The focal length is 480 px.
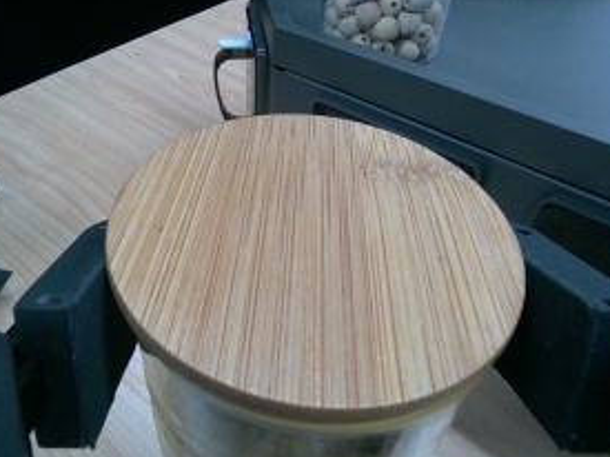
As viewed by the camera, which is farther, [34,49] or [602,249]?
[34,49]

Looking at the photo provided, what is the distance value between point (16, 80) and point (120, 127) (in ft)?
3.010

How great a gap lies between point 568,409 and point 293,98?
0.645 ft

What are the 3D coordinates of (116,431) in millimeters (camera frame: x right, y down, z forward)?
(-94, 101, 234)

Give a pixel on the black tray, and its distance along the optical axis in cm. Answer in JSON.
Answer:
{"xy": [568, 74], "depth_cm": 25.2}

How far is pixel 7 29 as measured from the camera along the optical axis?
1.029 m

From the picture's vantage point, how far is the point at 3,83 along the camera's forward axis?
1079 millimetres

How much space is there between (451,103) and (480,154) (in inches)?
0.93

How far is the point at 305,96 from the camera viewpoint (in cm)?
23.6

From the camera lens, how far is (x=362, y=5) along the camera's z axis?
0.746ft

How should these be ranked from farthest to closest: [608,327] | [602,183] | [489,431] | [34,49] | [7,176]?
[34,49]
[7,176]
[489,431]
[602,183]
[608,327]

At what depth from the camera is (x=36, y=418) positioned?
0.066 m

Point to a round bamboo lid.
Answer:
(313, 256)

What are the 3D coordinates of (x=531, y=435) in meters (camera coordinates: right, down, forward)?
(0.111, 0.103, 0.252)

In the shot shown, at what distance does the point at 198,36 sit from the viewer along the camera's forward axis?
0.540 m

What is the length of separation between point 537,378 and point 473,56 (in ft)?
0.723

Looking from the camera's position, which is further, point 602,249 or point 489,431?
point 489,431

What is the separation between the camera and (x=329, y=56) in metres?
0.218

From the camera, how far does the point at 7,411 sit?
0.051 m
